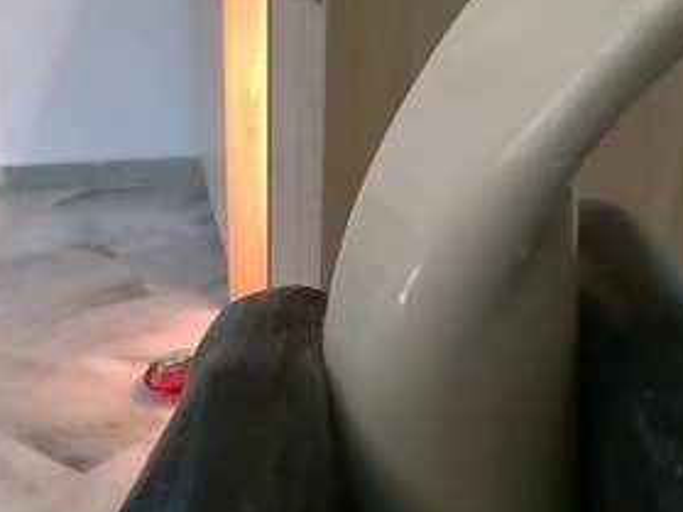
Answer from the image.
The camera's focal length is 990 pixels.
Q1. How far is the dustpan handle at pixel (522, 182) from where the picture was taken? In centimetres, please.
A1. about 6.5 centimetres

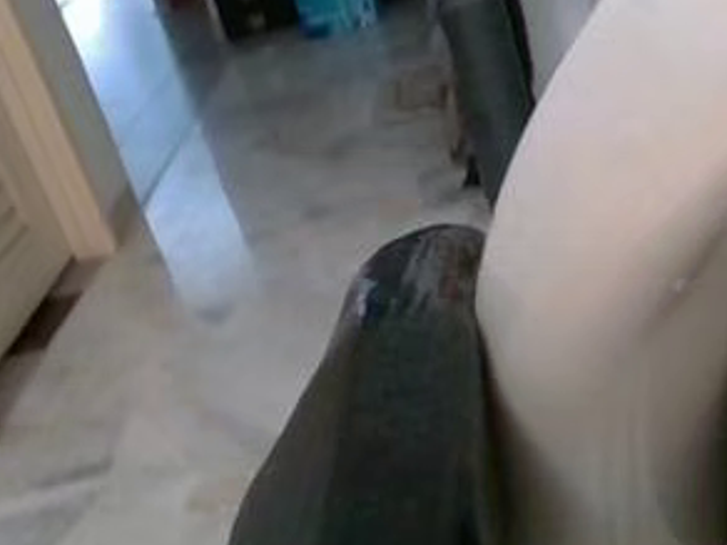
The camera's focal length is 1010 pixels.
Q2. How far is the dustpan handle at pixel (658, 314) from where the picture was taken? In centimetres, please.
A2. about 6.2 centimetres

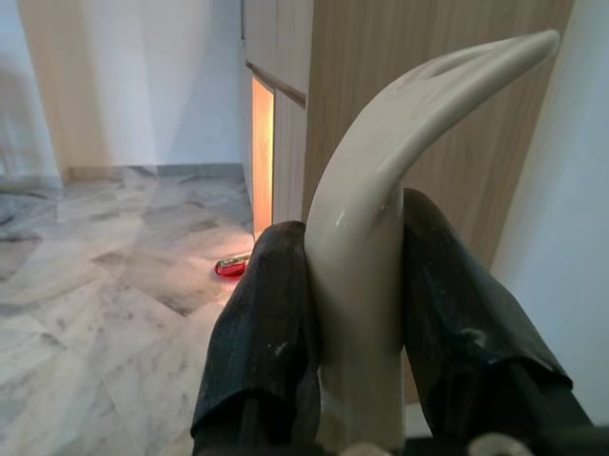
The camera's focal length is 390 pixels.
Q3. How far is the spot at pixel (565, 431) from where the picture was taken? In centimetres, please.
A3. about 6.2 centimetres

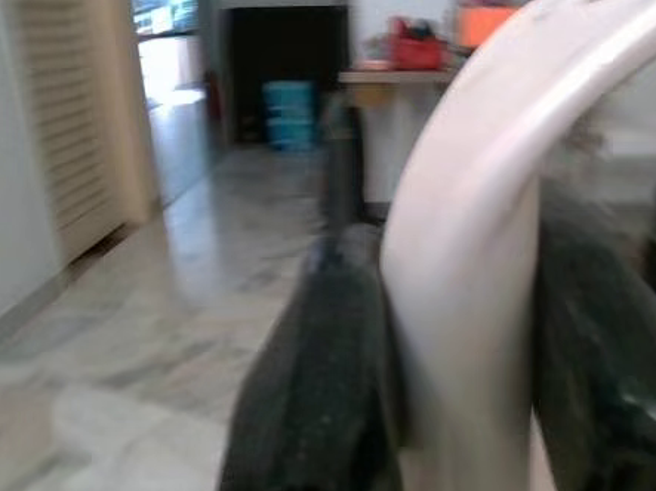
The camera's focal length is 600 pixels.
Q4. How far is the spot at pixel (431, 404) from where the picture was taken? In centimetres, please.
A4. about 7.5 centimetres

